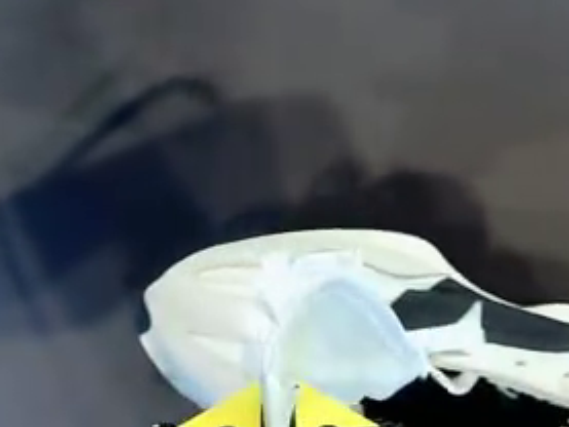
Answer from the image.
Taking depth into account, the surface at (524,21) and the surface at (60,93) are twelve inches apart.
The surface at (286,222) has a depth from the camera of nine inches.
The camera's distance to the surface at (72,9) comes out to eleven inches.
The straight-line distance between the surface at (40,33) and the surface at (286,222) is nine inches.
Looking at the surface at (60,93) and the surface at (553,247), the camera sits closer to the surface at (553,247).
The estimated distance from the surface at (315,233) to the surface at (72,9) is nine inches.
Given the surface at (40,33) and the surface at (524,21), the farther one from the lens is the surface at (40,33).
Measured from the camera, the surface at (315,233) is nine inches away.
